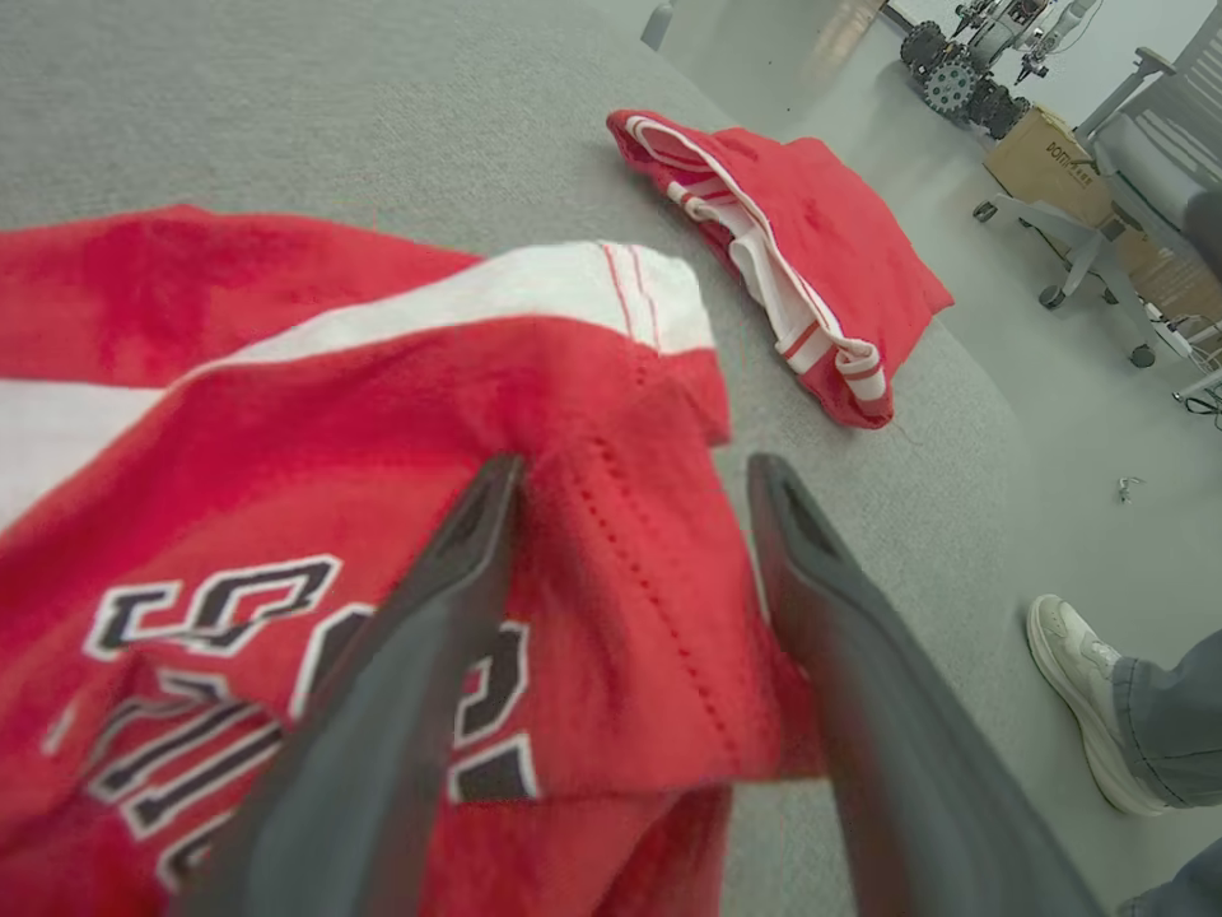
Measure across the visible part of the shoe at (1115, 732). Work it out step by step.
True size ≈ 28.7 cm
Opposite edges: (1045, 595), (1157, 814)
Apparent size = √((1157 - 1045)² + (814 - 595)²) = 246 px
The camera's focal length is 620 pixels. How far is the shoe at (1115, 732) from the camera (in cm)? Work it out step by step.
Distance from the camera = focal length × true size / apparent size = 620 × 28.7 / 246 = 72.3 cm
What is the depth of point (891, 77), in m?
2.676
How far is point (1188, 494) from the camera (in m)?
1.471
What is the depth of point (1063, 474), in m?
1.253
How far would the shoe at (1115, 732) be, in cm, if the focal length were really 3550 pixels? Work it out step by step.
Distance from the camera = focal length × true size / apparent size = 3550 × 28.7 / 246 = 414.2 cm
